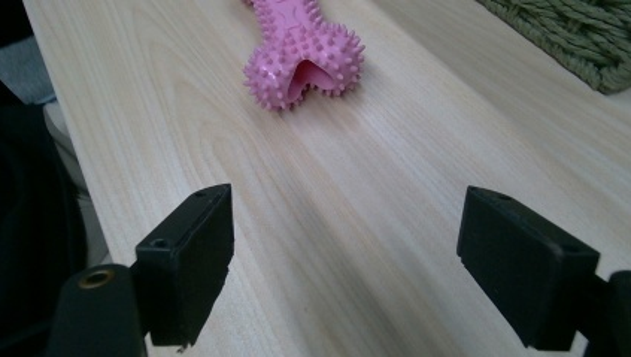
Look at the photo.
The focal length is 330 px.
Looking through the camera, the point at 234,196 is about 0.157 metres away.
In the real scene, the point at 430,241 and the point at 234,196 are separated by 0.091 metres, point to point.
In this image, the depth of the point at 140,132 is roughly 0.182 metres.
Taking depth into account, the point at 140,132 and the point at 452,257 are 0.172 metres apart.
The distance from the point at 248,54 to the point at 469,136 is 0.130 metres.
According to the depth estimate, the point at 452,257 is 0.131 metres from the camera.
